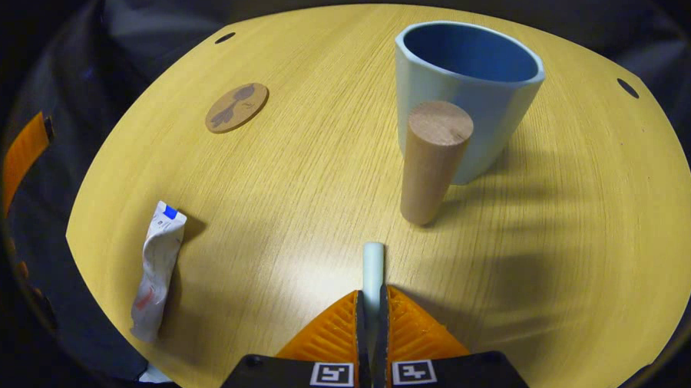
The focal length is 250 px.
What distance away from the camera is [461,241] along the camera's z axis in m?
0.146

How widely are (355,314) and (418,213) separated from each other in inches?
2.69

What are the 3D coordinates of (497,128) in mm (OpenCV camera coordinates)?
(74, -37, 100)

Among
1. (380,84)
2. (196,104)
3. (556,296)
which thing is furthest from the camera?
(196,104)

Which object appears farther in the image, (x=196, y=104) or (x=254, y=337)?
(x=196, y=104)

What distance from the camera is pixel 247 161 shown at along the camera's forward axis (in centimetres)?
21.1

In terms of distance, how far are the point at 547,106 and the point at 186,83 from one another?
0.539 m

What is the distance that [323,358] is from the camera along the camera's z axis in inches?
2.87

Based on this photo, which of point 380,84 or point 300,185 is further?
point 380,84

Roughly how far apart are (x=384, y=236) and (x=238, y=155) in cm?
15.9

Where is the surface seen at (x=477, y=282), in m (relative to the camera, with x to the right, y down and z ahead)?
(0.083, 0.065, 0.132)

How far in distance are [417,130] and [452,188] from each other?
0.110m

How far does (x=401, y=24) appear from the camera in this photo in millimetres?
293

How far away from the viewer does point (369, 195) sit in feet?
0.570

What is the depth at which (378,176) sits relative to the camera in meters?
0.179

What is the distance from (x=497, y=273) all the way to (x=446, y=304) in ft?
0.137

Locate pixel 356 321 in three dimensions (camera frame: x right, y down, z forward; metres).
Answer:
(0.004, 0.067, 0.099)

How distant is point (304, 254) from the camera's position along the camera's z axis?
163mm

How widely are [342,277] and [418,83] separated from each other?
136 mm

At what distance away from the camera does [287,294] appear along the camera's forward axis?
0.153m

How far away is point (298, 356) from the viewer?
0.242ft

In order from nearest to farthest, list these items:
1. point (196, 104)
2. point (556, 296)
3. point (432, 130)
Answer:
point (432, 130) < point (556, 296) < point (196, 104)

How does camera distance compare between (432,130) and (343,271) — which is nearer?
(432,130)
